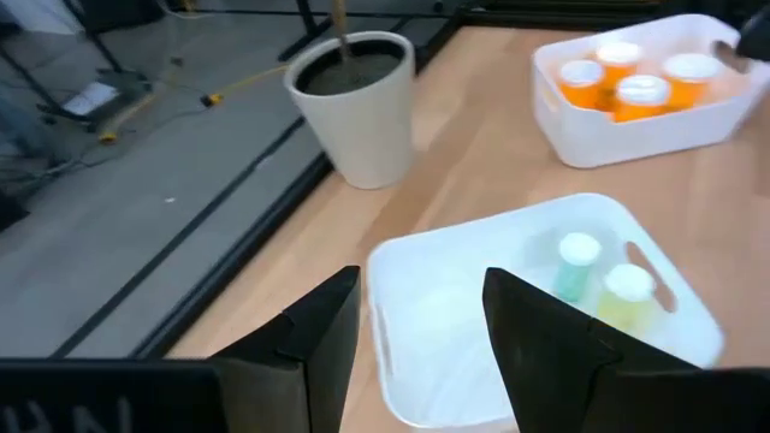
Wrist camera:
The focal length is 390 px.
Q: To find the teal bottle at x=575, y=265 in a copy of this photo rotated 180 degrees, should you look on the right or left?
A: left
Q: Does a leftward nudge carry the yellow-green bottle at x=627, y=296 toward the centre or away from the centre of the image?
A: toward the centre
